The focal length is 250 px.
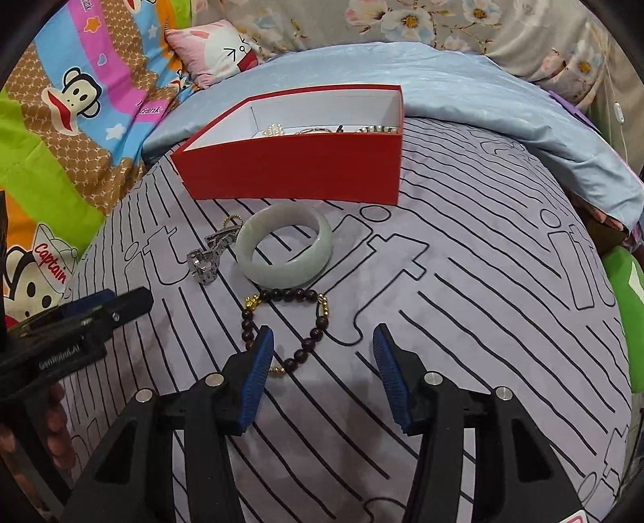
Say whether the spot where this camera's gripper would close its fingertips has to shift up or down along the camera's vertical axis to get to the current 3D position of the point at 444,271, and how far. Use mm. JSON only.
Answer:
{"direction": "up", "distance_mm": 36}

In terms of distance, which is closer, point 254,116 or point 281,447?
point 281,447

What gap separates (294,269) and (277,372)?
2.55 inches

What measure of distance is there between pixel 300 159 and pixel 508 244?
0.180 meters

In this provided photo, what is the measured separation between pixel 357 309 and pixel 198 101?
0.738 metres

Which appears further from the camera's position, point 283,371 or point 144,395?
point 283,371

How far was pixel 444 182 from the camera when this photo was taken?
209 millimetres

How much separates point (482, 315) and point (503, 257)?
5.5 cm

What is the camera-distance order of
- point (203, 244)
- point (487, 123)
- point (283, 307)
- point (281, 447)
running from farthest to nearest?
1. point (487, 123)
2. point (203, 244)
3. point (283, 307)
4. point (281, 447)

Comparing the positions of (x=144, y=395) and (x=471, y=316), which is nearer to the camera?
(x=144, y=395)

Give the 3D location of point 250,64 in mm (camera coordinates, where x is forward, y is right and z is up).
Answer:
(770, -314, 894)

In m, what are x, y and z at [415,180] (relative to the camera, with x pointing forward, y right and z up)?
(0.218, 0.088, 0.087)

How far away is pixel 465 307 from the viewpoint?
140 millimetres

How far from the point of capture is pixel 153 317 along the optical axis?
17.3 centimetres

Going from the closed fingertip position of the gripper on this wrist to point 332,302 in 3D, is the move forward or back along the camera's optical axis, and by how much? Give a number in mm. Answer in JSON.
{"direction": "forward", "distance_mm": 31}

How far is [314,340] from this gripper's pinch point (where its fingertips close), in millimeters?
19

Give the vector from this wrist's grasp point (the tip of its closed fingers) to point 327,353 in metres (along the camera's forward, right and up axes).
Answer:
(0.012, 0.001, -0.012)

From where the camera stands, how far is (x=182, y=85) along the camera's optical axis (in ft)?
1.897

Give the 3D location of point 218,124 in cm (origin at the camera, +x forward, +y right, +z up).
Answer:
(26.6, -13.7, 19.3)

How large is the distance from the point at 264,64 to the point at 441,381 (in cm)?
118.2

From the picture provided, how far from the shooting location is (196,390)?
6.9 cm

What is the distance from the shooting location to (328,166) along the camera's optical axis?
0.184m

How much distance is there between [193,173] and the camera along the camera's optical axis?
22.3 centimetres

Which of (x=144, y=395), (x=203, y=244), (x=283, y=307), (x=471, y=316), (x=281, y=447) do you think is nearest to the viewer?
(x=144, y=395)

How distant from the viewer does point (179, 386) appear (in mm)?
137

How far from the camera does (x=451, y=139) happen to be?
25.8 cm

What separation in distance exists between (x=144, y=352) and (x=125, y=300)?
0.063m
